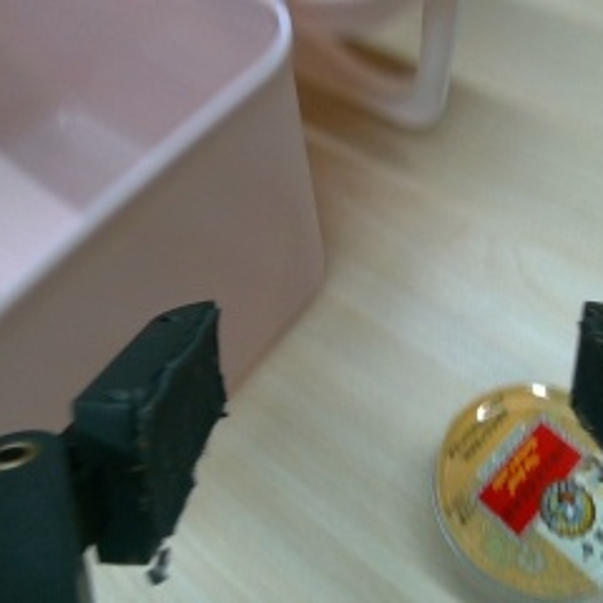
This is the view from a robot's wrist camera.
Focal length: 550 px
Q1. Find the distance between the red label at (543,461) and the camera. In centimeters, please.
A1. 18.6cm.

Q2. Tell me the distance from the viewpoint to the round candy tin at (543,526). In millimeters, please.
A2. Around 177mm.

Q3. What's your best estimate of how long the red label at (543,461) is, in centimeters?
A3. I'd put the red label at (543,461) at 3.5cm.

